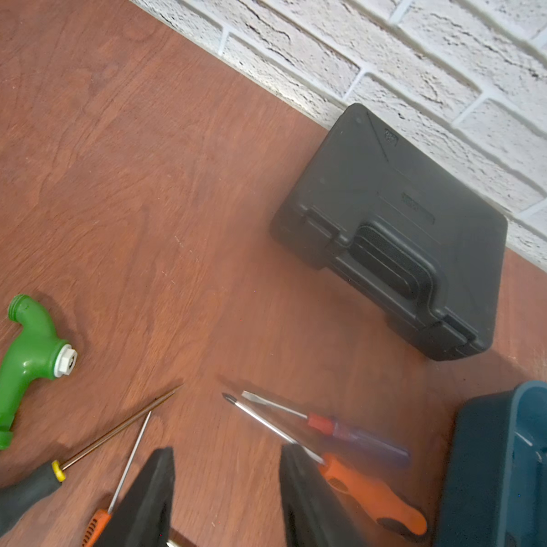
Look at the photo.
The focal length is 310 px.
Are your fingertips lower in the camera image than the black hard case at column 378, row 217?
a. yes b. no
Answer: a. yes
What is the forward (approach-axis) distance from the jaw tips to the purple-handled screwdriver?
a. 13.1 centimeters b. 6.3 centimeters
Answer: a. 13.1 centimeters
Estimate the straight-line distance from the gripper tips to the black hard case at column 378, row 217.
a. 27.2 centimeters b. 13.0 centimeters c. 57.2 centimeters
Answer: a. 27.2 centimeters
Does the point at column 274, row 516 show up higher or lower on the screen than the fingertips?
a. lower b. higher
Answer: a. lower
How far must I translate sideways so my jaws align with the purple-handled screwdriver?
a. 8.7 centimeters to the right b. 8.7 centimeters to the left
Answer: a. 8.7 centimeters to the right
